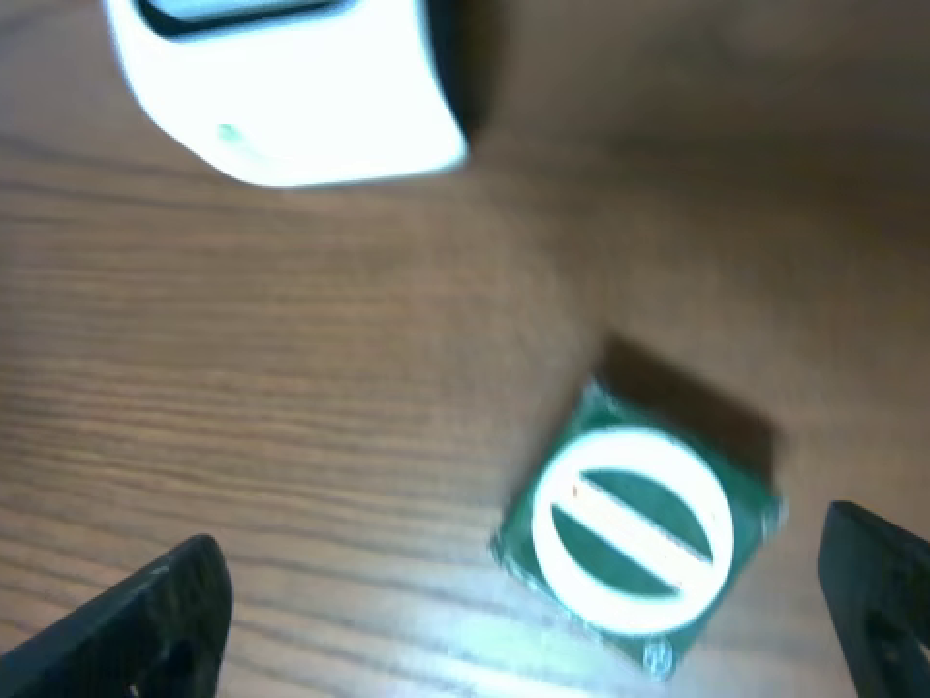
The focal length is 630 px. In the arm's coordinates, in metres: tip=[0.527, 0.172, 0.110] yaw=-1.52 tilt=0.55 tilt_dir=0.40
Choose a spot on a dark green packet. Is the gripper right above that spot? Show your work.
Dark green packet: pixel (646, 514)
Where the gripper would land: (568, 494)
Offset right in the picture ≈ 0.022 m
Offset up in the picture ≈ -0.005 m
Picture right, in the arm's axes = (cos(yaw), sin(yaw)) = (cos(-1.52), sin(-1.52)) = (0.051, -0.999)
Picture up, in the arm's axes = (-sin(yaw), cos(yaw)) = (0.999, 0.051)
Move = offset right * picture right + offset up * picture up = 0.022 * (0.051, -0.999) + (-0.005) * (0.999, 0.051) = (-0.004, -0.022) m
New position = tip + move = (0.527, 0.172) + (-0.004, -0.022) = (0.523, 0.150) m
Distance to move = sqrt((-0.004)^2 + (-0.022)^2) = 0.022 m
Lined up (within 0.02 m)? 0.022 >= 0.02, so no
